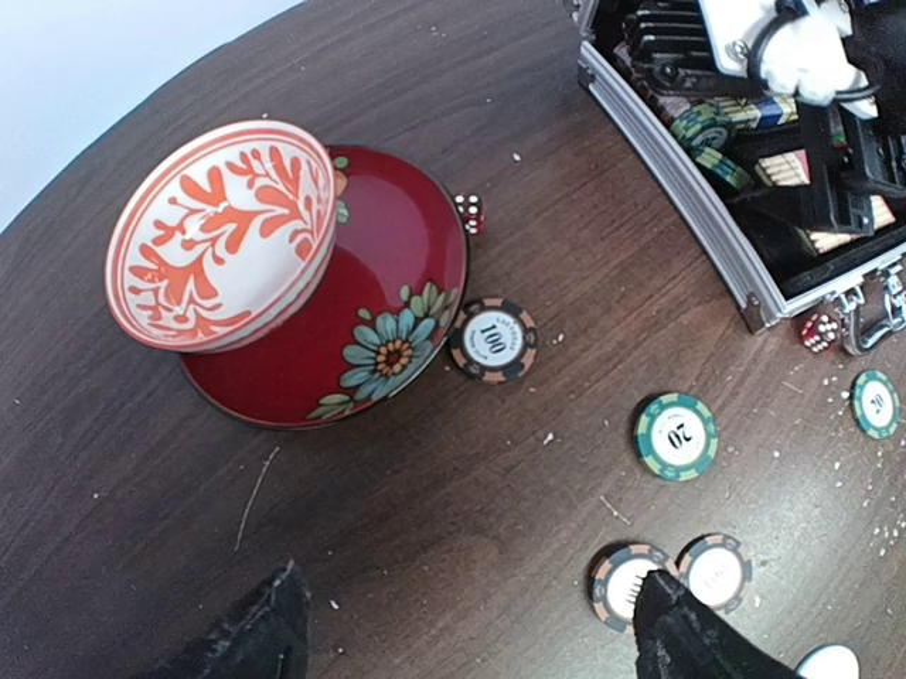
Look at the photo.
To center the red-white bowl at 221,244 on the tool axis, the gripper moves 12.9 centimeters left and 4.7 centimeters up.
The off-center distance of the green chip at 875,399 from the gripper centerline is 22.9 centimeters right.
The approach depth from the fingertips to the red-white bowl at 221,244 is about 16.1 centimeters.
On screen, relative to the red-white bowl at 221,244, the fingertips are lower.
